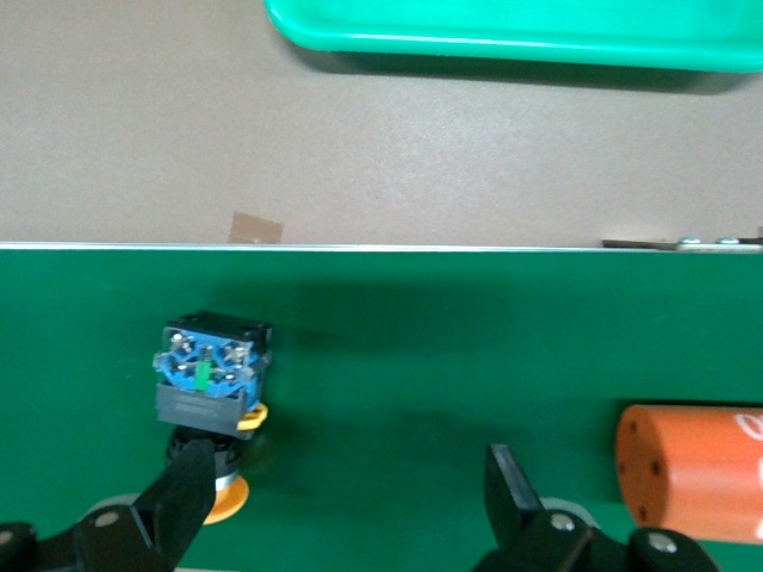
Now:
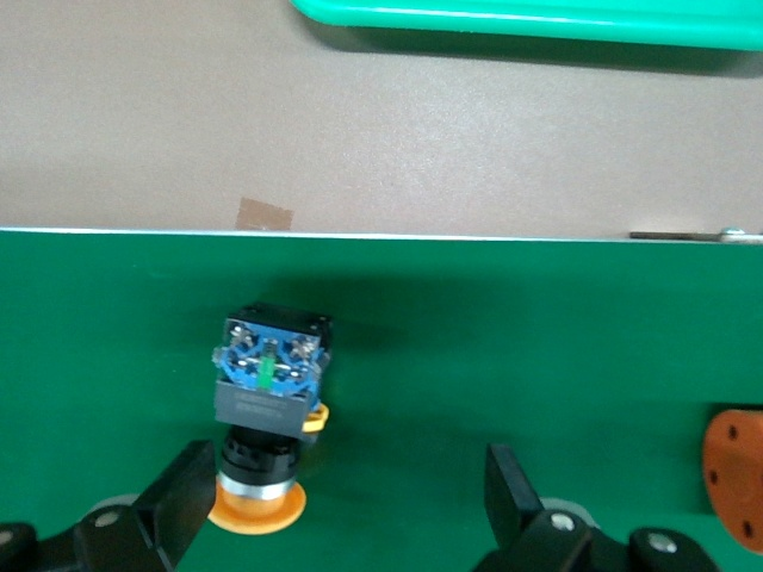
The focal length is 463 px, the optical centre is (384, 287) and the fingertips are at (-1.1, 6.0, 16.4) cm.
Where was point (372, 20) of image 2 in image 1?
[353, 46]
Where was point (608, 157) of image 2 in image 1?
[580, 170]
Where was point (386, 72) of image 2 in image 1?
[369, 92]
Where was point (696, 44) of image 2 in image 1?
[657, 66]
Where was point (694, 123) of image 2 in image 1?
[660, 137]
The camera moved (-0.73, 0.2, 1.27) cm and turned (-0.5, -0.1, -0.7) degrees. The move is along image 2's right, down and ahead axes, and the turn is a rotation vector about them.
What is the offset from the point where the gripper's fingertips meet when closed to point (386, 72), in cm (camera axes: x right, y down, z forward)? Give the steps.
In image 1: (369, 92)
Lens distortion: small
With the camera's turn undone = (369, 92) rotated by (0.5, 0.1, 0.7) degrees = (372, 87)
Parallax in y = 87 - 72 = 15 px
Pixels from centre = 87 - 287 = -200 px
Depth = (focal length * move down - pixels from centre * move ahead) / parallax = (463 * 0.2 - (-200) * 1.27) / 15 = (92.6 - (-254)) / 15 = 346.6 / 15 = 23.1 cm
Right of the camera: about 0.1 cm
Down from the camera: about -10.9 cm
Offset = (right, down, depth) - fingertips = (0.1, -10.9, 23.1) - (-1.1, 6.0, 16.4) = (1.2, -16.9, 6.7) cm
Is that point where the fingertips would close? no
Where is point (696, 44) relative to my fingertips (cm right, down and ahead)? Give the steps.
In image 1: (657, 66)
Lens distortion: small
With the camera's turn undone = (657, 66) rotated by (0.5, 0.1, 0.7) degrees = (662, 64)
Parallax in x = 662 - 696 = -34 px
Pixels from centre = 662 - 384 = 278 px
Depth = (focal length * move right - pixels from centre * move ahead) / parallax = (463 * (-0.73) - 278 * 1.27) / (-34) = (-337.99 - 353.06) / (-34) = -691.05 / (-34) = 20.3 cm
Right of the camera: about 13.9 cm
Down from the camera: about -10.8 cm
Offset = (right, down, depth) - fingertips = (13.9, -10.8, 20.3) - (-1.1, 6.0, 16.4) = (15.0, -16.8, 3.9) cm
Is that point where the fingertips would close? no
